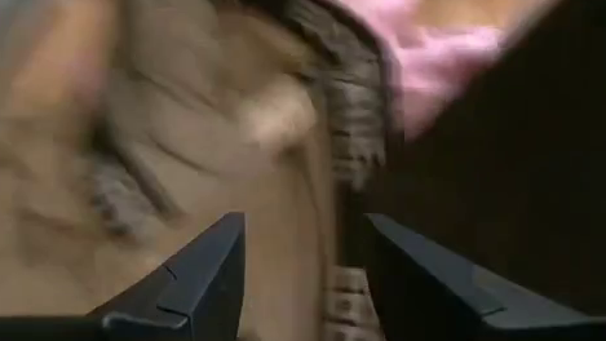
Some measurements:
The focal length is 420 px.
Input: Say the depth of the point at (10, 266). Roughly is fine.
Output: 30 cm
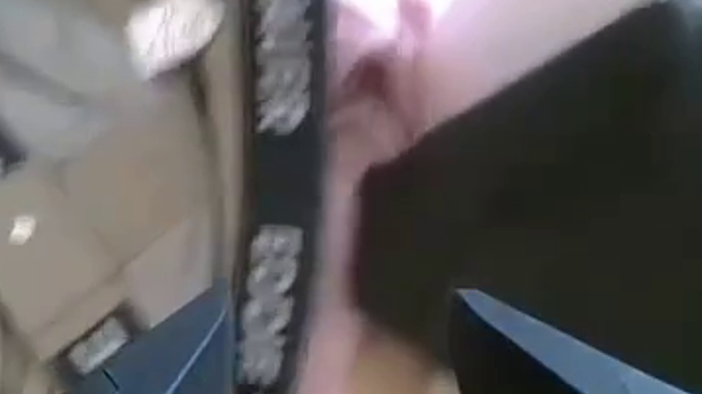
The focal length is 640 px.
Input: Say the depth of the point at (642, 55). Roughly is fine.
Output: 22 cm
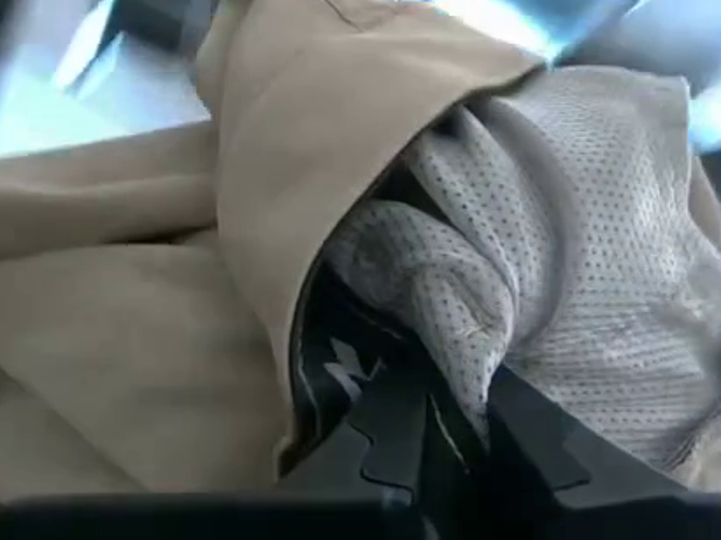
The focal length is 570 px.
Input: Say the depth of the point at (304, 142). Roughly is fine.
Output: 11 cm
